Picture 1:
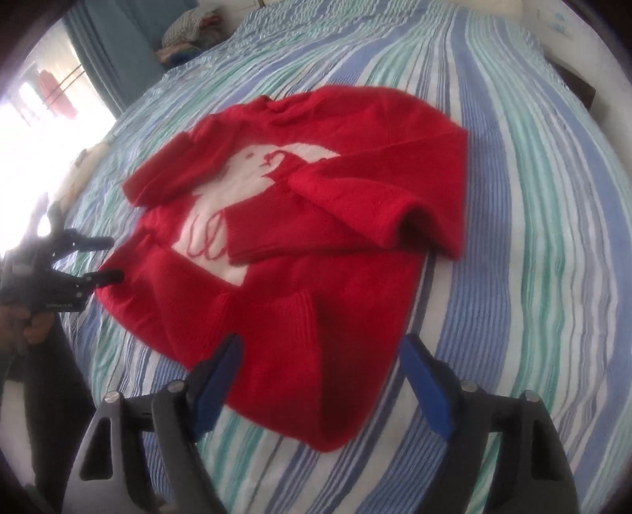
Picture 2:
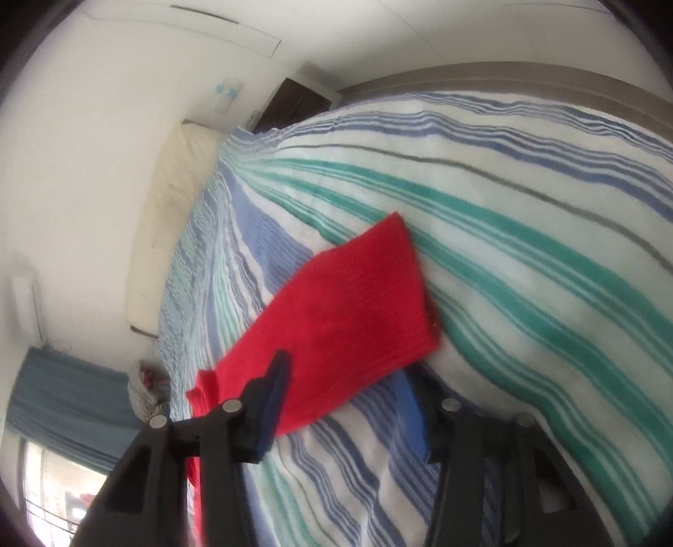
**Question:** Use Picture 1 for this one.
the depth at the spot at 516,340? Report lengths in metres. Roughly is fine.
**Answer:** 0.12

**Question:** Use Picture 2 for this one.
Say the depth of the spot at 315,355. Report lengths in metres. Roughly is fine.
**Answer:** 0.14

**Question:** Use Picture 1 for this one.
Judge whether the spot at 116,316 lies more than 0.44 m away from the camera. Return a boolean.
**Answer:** False

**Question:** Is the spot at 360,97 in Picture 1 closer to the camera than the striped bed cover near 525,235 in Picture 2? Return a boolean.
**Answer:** False

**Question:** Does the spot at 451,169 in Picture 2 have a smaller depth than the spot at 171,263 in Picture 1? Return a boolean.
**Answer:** True

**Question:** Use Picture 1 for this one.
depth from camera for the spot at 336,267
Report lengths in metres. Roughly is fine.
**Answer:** 0.17

